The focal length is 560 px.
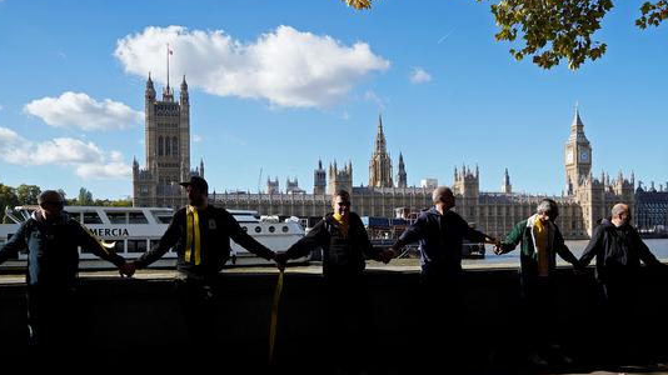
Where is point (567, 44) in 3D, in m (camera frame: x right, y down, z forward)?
(3.48, -2.13, 8.29)

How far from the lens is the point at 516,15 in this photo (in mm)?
8484

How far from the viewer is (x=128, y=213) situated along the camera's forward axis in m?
19.2

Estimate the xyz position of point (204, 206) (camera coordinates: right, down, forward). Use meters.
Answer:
(-0.99, 0.15, 4.35)

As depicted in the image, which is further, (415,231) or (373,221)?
(373,221)

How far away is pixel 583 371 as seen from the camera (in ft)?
14.9

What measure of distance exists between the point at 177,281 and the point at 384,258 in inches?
66.1

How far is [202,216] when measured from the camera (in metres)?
4.29

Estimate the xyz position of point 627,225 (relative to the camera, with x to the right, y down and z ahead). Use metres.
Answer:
(2.69, 0.35, 5.05)

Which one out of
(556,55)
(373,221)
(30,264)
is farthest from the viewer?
(373,221)

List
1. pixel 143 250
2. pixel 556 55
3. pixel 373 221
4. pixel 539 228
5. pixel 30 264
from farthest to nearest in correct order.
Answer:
pixel 373 221
pixel 143 250
pixel 556 55
pixel 539 228
pixel 30 264

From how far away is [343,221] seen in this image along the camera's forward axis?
4513 millimetres

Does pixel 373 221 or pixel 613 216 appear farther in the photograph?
pixel 373 221

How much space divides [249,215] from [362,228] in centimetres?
1835

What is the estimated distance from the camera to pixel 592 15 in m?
8.02

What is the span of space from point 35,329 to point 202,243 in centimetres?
125

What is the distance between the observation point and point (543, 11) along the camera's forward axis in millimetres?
8268

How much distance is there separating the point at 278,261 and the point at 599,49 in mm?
6396

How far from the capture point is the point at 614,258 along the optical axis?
16.3ft

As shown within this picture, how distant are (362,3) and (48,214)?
5982 millimetres

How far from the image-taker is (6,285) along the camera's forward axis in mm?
4162

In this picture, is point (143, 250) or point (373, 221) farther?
point (373, 221)

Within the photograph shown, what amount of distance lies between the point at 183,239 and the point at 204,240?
0.17m
